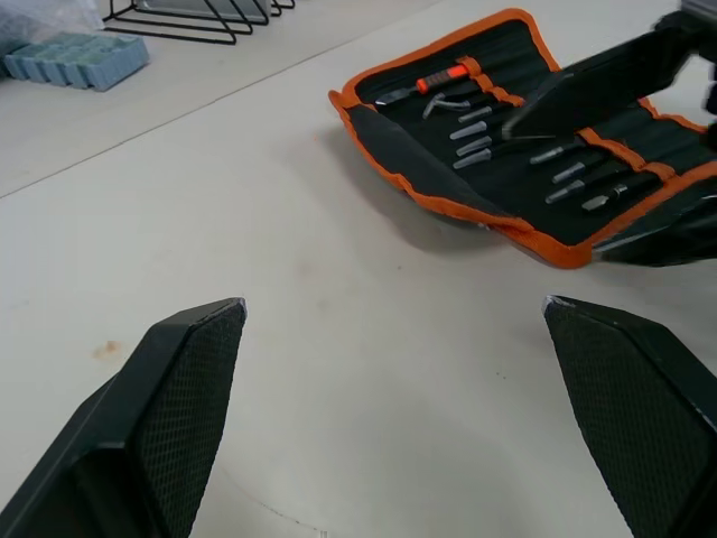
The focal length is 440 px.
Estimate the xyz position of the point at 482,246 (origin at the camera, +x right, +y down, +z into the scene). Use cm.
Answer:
(5.8, -1.0, 20.6)

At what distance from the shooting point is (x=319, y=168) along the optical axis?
0.841 feet

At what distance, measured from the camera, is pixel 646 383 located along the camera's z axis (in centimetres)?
6.7

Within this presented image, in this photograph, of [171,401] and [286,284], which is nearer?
[171,401]

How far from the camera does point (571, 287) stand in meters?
0.19

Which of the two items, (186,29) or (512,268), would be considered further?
(186,29)

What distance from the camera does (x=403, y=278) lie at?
0.20m

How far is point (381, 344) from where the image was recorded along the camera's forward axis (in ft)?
0.57

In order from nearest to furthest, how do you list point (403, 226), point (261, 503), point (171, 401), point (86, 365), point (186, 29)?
point (171, 401) → point (261, 503) → point (86, 365) → point (403, 226) → point (186, 29)

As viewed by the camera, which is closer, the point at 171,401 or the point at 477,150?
the point at 171,401

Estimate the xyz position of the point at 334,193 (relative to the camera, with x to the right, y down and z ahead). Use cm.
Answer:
(-1.3, -4.0, 23.9)

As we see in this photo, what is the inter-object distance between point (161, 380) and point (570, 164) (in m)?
0.25

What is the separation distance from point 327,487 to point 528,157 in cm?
21.1

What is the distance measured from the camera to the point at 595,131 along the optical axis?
270mm

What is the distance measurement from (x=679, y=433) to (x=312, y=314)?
0.14 m

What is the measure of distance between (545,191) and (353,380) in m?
0.15

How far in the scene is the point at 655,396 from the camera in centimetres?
6.5

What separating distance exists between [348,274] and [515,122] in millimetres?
92

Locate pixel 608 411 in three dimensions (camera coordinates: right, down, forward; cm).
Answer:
(4.4, 2.5, 7.7)

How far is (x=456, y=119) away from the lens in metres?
0.30

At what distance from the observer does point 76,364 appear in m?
0.17

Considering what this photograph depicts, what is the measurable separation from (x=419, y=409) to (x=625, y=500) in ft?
0.27

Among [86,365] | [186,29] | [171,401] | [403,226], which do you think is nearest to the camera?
[171,401]
